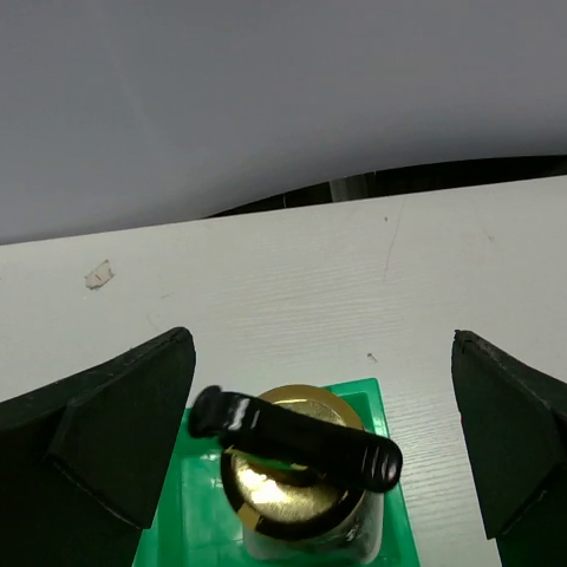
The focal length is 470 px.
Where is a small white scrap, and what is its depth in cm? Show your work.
Location: (100, 274)
Endpoints: (87, 286), (110, 268)
Span in pixels = √((110 − 87)² + (286 − 268)²) = 29 px
Physical span ≈ 2.6 cm
Distance from the camera = focal length × physical span ÷ span in pixels = 470 × 2.6 ÷ 29 = 42.1 cm
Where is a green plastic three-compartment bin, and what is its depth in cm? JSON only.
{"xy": [195, 532], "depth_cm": 33.4}
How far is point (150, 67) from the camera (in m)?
0.350
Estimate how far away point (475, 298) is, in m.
0.427
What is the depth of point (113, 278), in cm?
43.4
